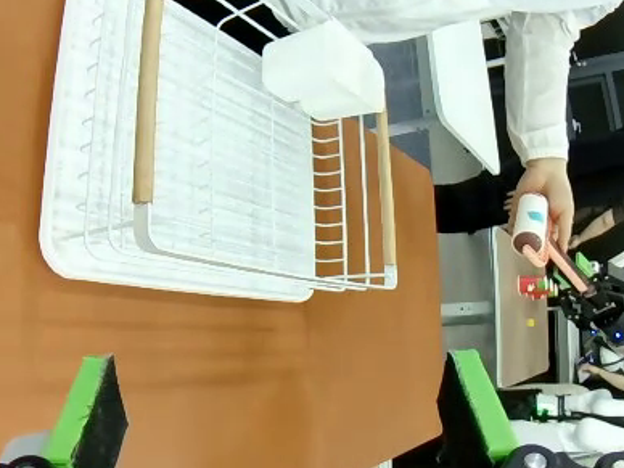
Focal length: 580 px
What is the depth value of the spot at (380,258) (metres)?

It's roughly 1.031 m from the lens.

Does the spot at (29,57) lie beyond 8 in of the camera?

Yep

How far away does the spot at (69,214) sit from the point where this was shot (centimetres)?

47.6 cm, roughly.

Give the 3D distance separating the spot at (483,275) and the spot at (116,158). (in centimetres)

approx 180.6 cm

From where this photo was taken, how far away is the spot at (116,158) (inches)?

I'd say 20.3 in.

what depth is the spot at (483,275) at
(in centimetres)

It's 210.9 cm away.

